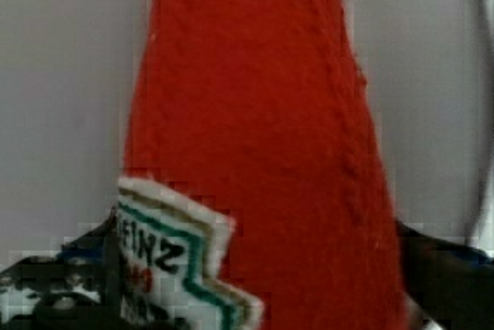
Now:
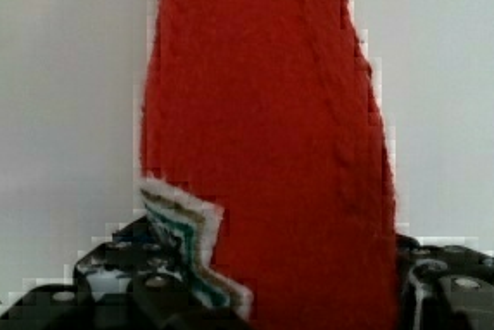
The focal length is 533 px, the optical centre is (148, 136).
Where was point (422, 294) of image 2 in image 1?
on the gripper
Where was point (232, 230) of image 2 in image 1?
moved
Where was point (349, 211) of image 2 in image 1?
moved
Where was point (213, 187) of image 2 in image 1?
moved
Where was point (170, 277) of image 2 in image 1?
on the gripper
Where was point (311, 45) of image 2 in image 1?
moved
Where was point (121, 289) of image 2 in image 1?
on the gripper
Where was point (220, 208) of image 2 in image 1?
moved
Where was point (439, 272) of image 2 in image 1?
on the gripper
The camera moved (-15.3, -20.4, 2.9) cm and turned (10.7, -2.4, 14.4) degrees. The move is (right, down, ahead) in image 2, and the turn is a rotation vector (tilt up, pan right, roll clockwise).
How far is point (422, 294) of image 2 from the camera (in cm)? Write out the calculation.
Match in image 1: it moves with the camera, so can't triangulate
Depth by eye ≈ 12.0 cm
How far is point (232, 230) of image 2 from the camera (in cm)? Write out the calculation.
Match in image 1: it moved, so can't triangulate
Depth by eye ≈ 13.6 cm
